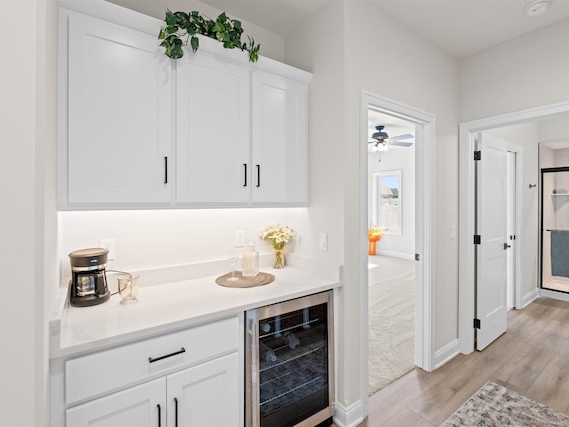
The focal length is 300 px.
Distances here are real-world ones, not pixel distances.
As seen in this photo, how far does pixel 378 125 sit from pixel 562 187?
2.93m

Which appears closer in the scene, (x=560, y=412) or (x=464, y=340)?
(x=560, y=412)

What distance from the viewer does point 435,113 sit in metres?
2.65

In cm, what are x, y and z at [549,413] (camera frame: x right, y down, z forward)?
(184, 139, 202)

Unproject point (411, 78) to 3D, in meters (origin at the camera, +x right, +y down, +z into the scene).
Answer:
(1.04, -1.10, 2.42)

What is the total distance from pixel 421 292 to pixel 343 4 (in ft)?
7.60

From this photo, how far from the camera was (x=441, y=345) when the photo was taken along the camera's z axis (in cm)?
271

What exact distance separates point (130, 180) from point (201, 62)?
80 centimetres

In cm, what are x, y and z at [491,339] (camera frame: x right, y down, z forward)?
(216, 132, 307)

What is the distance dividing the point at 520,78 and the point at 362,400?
9.47 ft

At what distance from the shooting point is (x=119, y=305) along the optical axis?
161cm

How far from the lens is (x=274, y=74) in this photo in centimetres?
208

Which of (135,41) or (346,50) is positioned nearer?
(135,41)

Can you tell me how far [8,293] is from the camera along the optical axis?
87 cm

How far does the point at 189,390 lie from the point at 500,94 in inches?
129

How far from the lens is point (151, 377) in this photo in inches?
53.5

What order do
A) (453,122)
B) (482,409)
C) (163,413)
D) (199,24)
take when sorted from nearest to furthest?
(163,413) < (199,24) < (482,409) < (453,122)

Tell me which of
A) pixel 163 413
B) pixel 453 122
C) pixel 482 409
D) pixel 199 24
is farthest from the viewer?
pixel 453 122

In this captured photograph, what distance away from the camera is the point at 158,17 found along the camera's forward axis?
198 centimetres

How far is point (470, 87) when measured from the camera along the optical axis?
2840 mm

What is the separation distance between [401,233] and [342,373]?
6174 millimetres

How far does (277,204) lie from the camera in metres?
2.11

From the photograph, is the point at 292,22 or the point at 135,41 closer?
the point at 135,41
